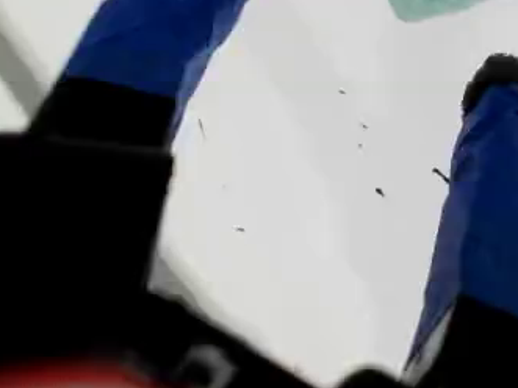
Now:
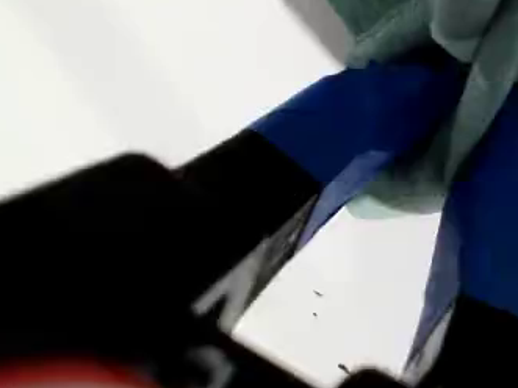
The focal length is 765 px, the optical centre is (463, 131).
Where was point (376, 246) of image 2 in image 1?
[429, 84]
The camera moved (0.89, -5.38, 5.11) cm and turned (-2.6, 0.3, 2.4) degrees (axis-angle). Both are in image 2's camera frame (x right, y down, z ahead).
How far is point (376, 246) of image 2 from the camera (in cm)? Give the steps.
In image 1: (429, 84)
Lens distortion: small
Without the rotation = (429, 84) rotated by (2.6, -0.3, -2.4) degrees = (422, 51)
Disparity in y = 51 - 246 = -195 px
Pixels from centre = 51 - 131 = -80 px
Depth = (focal length * move down - pixels from centre * move ahead) / disparity = (765 * (-5.38) - (-80) * 5.11) / (-195) = (-4115.7 - (-408.8)) / (-195) = -3706.9 / (-195) = 19.0 cm
